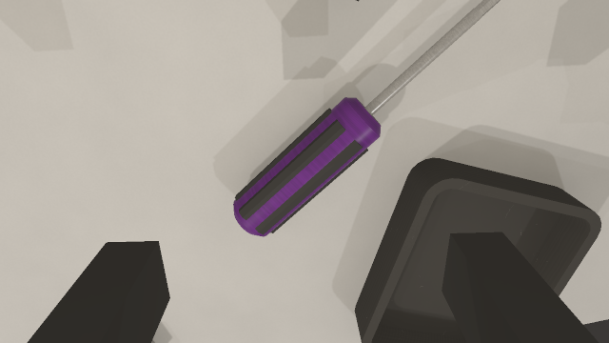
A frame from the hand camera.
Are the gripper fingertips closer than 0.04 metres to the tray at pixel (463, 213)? No.
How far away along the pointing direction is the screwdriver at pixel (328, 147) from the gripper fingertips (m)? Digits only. 0.047
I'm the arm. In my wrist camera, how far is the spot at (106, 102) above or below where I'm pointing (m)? 0.030 up
